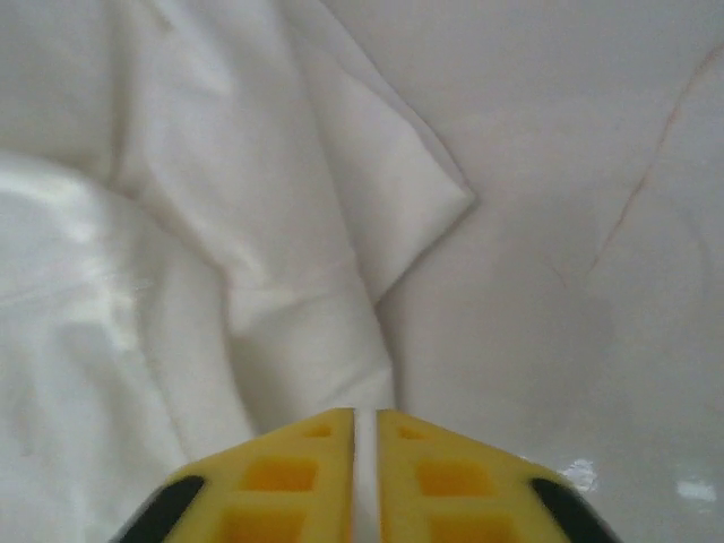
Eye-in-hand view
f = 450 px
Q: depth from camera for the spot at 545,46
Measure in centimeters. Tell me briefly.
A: Along the camera's viewing axis, the spot at 545,46 is 13.1cm out.
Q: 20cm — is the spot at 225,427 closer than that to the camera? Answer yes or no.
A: Yes
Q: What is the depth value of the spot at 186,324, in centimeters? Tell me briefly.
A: Seen from the camera, the spot at 186,324 lies at a depth of 13.1cm.
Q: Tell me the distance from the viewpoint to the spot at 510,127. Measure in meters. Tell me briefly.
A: In this image, the depth of the spot at 510,127 is roughly 0.136m.
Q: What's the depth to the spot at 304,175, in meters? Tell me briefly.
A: From the viewpoint of this photo, the spot at 304,175 is 0.136m away.
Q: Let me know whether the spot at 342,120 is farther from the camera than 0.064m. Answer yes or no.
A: Yes
